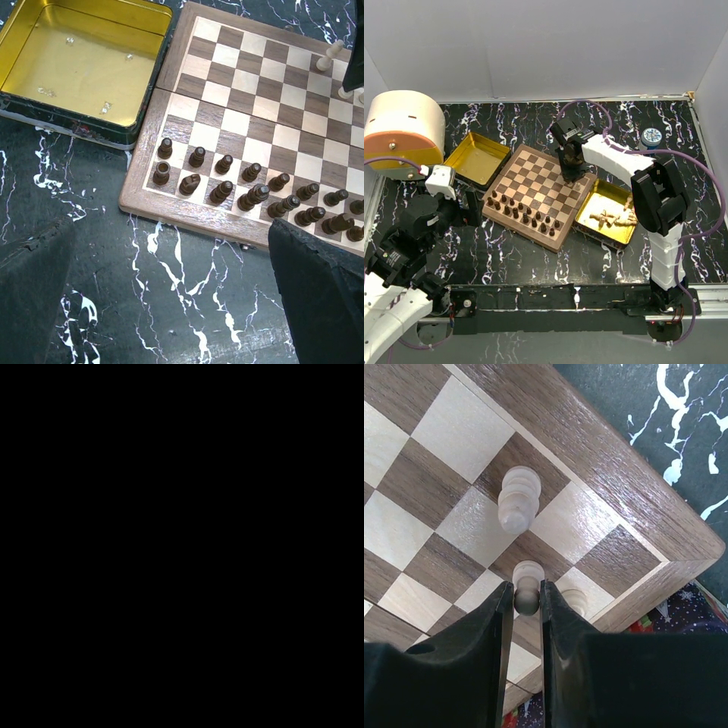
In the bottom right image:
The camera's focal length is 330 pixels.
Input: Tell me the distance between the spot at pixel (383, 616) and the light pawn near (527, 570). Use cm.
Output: 8.7cm
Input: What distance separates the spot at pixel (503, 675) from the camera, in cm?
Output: 13.1cm
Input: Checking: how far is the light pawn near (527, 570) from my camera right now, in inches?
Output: 6.1in
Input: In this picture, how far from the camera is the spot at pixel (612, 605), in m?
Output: 0.174m
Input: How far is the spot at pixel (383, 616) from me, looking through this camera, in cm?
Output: 17.7cm
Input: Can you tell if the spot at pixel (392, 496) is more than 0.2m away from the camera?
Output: Nope
